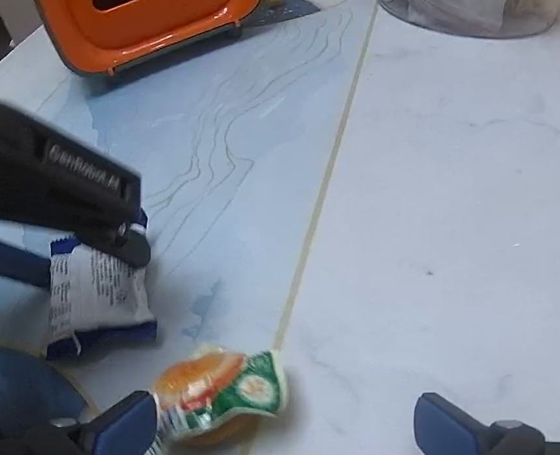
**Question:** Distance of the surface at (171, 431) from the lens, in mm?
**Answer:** 163 millimeters

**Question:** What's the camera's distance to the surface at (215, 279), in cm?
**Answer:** 24.5 centimeters

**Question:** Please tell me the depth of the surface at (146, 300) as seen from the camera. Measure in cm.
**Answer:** 23.2 centimeters

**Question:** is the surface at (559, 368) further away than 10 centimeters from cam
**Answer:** yes

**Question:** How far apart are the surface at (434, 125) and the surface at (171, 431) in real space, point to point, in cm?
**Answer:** 24.0 centimeters

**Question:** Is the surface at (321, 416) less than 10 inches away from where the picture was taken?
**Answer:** yes

